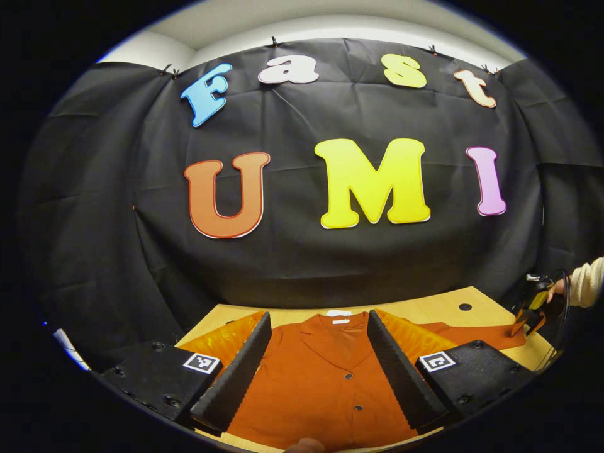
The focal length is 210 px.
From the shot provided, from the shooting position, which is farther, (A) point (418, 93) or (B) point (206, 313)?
(B) point (206, 313)

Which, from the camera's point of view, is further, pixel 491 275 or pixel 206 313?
pixel 206 313

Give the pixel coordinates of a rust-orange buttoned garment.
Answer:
(323,384)

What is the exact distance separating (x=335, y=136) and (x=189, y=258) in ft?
2.224

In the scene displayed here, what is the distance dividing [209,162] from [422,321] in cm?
89.6

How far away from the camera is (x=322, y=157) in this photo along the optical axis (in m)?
0.560

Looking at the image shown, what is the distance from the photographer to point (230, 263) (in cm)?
62.7

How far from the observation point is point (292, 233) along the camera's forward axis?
58.9 centimetres

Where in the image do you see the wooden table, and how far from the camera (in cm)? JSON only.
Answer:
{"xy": [436, 307], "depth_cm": 51.9}

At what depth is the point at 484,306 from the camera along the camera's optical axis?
0.419 meters

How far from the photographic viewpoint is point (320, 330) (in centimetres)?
51.8

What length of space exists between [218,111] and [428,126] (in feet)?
2.449

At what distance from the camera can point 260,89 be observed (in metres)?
0.558

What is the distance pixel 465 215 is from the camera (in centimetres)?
50.2

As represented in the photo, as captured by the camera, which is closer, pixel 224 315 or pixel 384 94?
pixel 384 94

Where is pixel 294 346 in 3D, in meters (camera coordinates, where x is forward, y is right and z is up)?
(0.462, -0.031, -0.374)

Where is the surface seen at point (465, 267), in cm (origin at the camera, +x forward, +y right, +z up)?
(54.8, 59.8, -17.2)

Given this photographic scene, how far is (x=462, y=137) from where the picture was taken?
0.474m

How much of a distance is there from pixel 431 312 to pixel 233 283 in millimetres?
689
